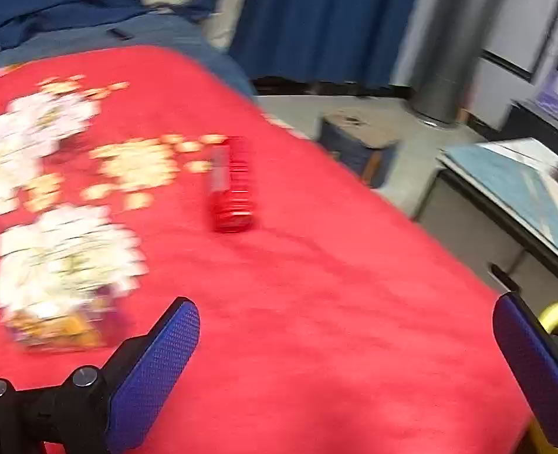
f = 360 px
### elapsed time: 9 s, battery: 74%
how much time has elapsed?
9 s have elapsed.

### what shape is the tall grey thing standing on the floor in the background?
it's shaped like a cylinder.

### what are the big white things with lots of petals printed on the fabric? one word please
flowers

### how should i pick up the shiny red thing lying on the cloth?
close the gripper gently across its narrow sides and lift it straight up.

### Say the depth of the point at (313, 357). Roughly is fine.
About 20 centimeters.

